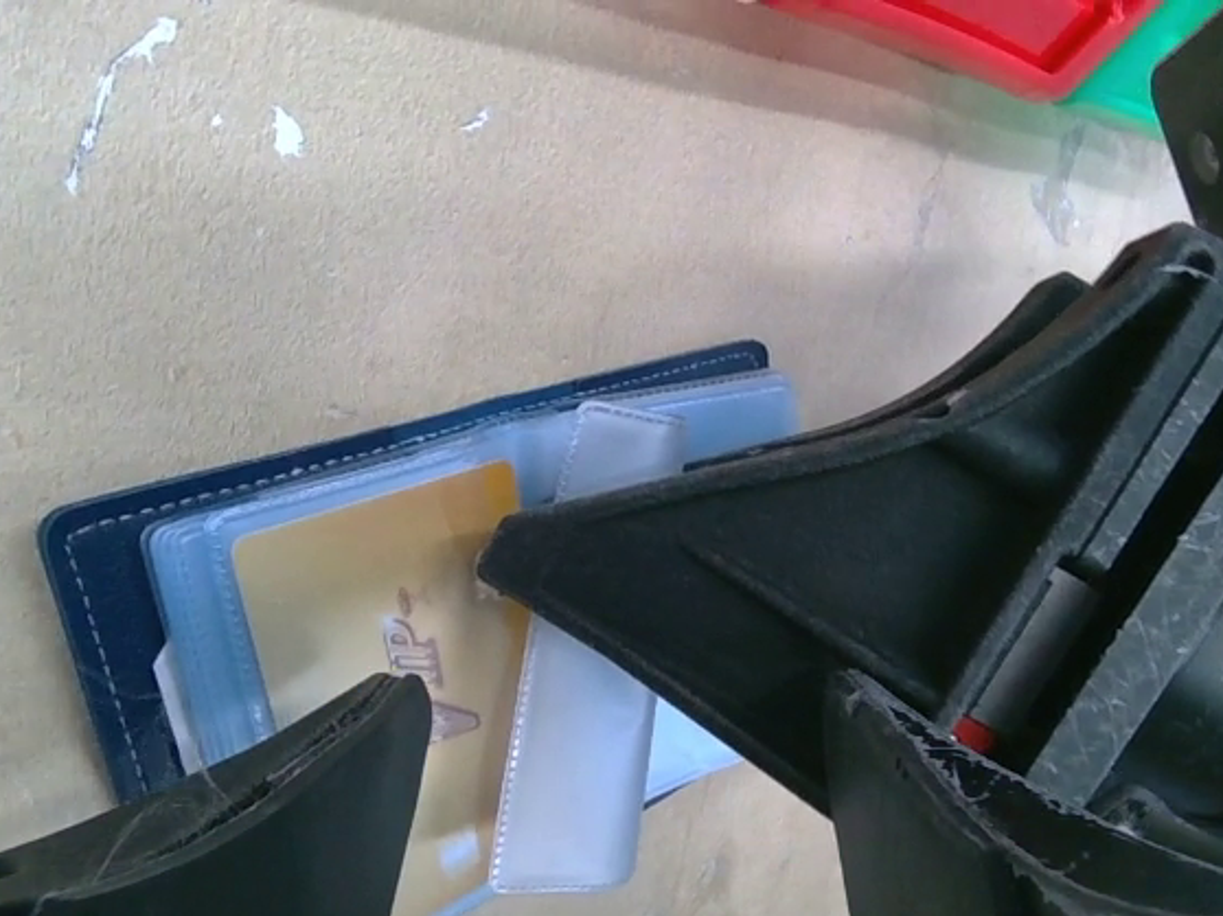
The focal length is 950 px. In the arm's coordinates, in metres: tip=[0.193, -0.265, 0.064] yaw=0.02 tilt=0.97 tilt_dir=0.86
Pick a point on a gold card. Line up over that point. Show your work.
Gold card: at (367, 603)
Going straight down, the gripper lands at: (434, 625)
Offset right in the image ≈ -0.020 m
Offset up in the image ≈ 0.009 m
Image right, in the arm's axes = (cos(yaw), sin(yaw)) = (cos(0.02), sin(0.02)) = (1.000, 0.020)
Image up, in the arm's axes = (-sin(yaw), cos(yaw)) = (-0.020, 1.000)
Move = offset right × image right + offset up × image up = -0.020 × (1.000, 0.020) + 0.009 × (-0.020, 1.000) = (-0.020, 0.009) m
New position = tip + move = (0.193, -0.265) + (-0.020, 0.009) = (0.173, -0.256) m
Length of the move = √((-0.020)² + 0.009²) = 0.022 m
Lined up before moving (within 0.02 m)? 0.022 ≥ 0.02, so no
